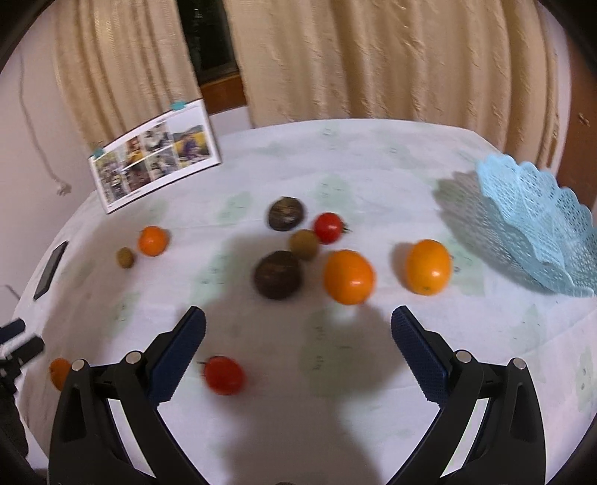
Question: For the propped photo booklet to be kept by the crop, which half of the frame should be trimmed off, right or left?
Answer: right

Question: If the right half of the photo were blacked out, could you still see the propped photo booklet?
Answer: yes

